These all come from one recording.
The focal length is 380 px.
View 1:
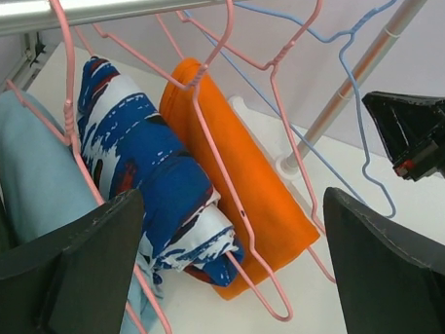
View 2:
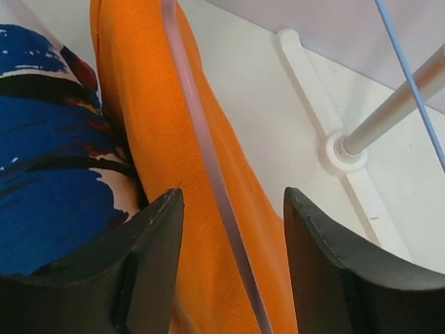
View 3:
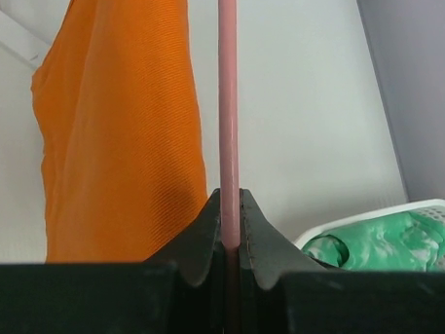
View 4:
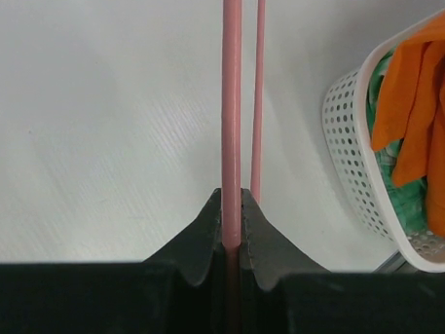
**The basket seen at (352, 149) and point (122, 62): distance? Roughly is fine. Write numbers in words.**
twenty-three centimetres

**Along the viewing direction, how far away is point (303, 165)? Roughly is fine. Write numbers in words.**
forty-one centimetres

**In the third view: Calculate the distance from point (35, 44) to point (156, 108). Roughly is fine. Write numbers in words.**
thirty-three centimetres

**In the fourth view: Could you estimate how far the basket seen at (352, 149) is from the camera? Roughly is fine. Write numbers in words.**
thirty-six centimetres

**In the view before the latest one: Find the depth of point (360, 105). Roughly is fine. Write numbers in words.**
sixty-four centimetres

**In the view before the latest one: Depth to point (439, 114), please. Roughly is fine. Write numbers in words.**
sixty-four centimetres

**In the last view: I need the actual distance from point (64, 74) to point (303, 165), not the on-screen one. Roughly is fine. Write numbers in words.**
twenty-five centimetres

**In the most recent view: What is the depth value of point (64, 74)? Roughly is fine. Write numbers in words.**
thirty-one centimetres

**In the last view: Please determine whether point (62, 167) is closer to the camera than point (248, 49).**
yes

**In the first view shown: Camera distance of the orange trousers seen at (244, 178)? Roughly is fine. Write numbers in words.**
forty-two centimetres

